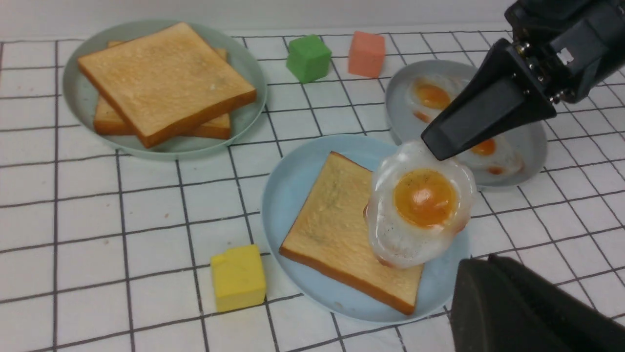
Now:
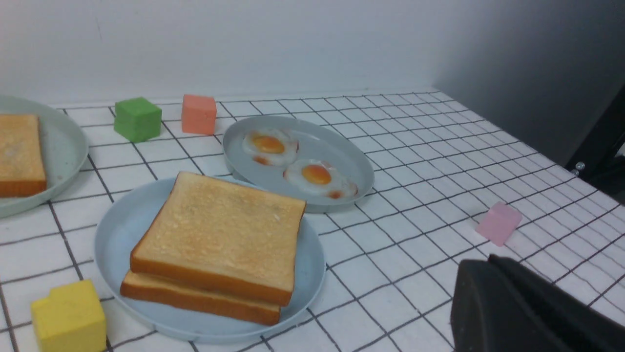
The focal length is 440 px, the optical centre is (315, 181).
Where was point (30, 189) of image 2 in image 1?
[214, 133]
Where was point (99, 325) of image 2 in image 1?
[260, 291]
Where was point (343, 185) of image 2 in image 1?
[508, 158]
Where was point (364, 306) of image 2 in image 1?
hidden
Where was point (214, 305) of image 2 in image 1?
[356, 283]
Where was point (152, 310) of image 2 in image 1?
[303, 274]
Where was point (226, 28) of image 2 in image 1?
out of view
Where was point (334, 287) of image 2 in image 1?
hidden
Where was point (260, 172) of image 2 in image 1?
[419, 132]
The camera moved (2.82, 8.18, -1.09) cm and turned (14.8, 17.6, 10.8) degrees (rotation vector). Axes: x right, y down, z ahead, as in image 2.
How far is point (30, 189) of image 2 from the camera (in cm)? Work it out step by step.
Same point in image 1: (214, 133)
Lens distortion: small
Corrected for the turn = (214, 133) rotated by (-14.8, -17.6, -10.8) degrees = (56, 286)
Disparity in y = 286 - 189 = 97 px
Pixels from centre = 286 - 181 = 105 px
Depth = (focal length * move down - pixels from centre * move ahead) / disparity = (440 * 8.18 - 105 * (-1.09)) / 97 = (3599.2 - (-114.45)) / 97 = 3713.65 / 97 = 38.3 cm
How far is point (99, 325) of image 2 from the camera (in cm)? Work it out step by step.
Same point in image 1: (260, 291)
Lens distortion: small
Corrected for the turn = (260, 291) rotated by (-14.8, -17.6, -10.8) degrees = (136, 466)
Disparity in y = 466 - 325 = 141 px
Pixels from centre = 466 - 181 = 285 px
Depth = (focal length * move down - pixels from centre * move ahead) / disparity = (440 * 8.18 - 285 * (-1.09)) / 141 = (3599.2 - (-310.65)) / 141 = 3909.85 / 141 = 27.7 cm
